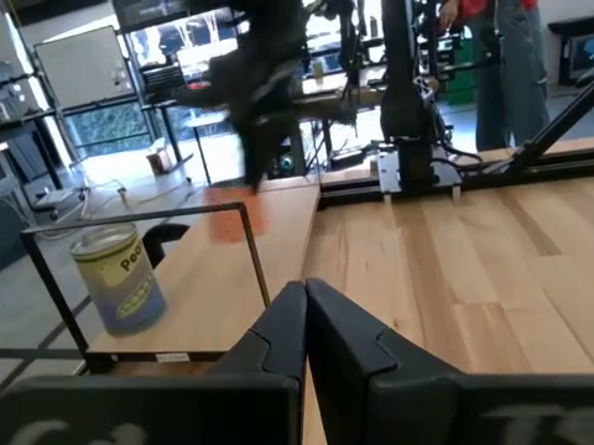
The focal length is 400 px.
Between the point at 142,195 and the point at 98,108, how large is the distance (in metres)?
1.334

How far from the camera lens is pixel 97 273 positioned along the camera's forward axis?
364 mm

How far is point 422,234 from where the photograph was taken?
22.66 inches

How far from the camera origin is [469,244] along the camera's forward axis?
0.531m

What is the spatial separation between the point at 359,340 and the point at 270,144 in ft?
1.058

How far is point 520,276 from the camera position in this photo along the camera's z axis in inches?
17.86

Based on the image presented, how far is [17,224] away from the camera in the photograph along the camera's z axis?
9.827 ft

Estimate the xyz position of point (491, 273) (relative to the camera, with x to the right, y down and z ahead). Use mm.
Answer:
(217, 58, 466)

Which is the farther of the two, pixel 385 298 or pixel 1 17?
pixel 1 17

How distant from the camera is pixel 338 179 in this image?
796mm

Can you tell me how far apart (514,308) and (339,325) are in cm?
39.7

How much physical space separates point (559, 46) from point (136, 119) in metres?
4.205

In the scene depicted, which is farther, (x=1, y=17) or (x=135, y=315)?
(x=1, y=17)

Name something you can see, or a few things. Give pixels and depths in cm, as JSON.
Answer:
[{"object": "yellow-labelled can", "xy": [120, 283], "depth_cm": 37.1}]

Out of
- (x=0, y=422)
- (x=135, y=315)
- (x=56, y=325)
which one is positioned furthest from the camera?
(x=56, y=325)

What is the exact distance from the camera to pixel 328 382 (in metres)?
0.081

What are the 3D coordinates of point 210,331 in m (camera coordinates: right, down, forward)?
(-0.083, 0.105, 0.378)

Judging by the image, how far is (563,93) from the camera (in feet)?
12.504
